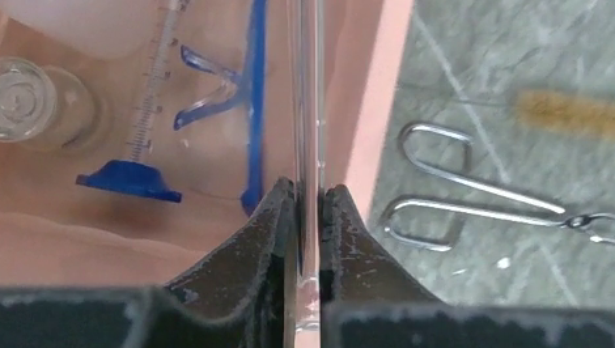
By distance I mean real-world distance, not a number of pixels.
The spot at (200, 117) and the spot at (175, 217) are 6.0 centimetres apart.
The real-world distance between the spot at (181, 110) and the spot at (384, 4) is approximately 16.4 centimetres.
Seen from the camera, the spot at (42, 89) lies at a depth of 26.6 centimetres.
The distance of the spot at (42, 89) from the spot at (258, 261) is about 21.4 centimetres.
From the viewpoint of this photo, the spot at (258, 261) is 9.3 centimetres away.
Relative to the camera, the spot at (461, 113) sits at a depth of 35.6 centimetres.
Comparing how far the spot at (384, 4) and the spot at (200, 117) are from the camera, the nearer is the spot at (384, 4).
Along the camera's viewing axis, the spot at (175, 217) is 33.4 centimetres out.
